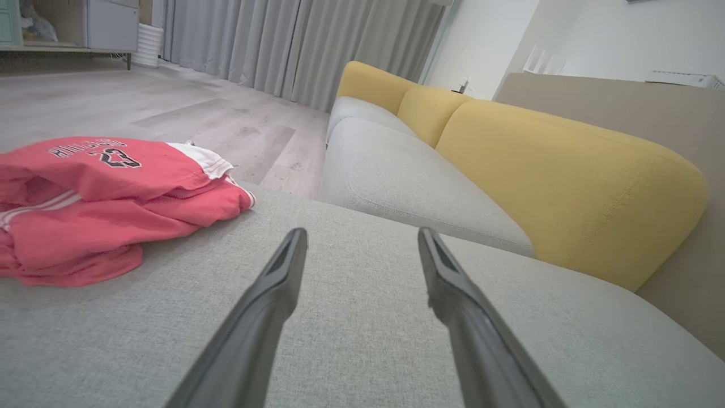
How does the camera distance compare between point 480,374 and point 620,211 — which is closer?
point 480,374

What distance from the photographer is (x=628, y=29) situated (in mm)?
1247

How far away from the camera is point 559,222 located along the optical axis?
0.745 metres

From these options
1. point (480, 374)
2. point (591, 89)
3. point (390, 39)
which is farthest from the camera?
point (390, 39)

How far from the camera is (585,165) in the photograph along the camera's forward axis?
2.367ft

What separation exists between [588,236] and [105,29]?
2962mm

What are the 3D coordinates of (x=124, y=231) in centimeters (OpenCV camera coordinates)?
(-18.1, 1.2, 20.6)

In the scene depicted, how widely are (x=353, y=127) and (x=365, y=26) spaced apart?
256.2 centimetres

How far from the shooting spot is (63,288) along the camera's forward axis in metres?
0.187

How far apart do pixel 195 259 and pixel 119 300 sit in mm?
65

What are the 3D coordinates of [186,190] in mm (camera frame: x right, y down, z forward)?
(-172, -26, 268)

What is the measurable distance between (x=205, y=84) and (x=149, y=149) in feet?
9.913

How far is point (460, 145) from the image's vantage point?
1396 millimetres

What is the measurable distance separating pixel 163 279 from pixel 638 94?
1.409 m

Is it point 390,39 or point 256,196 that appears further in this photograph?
point 390,39

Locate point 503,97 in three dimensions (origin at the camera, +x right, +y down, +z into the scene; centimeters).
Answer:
(87.8, -73.7, 168.9)

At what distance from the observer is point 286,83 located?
3.319m

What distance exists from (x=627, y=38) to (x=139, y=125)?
96.20 inches

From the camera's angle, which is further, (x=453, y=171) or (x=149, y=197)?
(x=453, y=171)

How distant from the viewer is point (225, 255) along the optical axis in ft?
0.870

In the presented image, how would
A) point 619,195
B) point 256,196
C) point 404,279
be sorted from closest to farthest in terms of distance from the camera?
1. point 404,279
2. point 256,196
3. point 619,195

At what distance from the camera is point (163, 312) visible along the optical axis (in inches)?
7.79

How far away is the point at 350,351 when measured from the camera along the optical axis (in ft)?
0.714
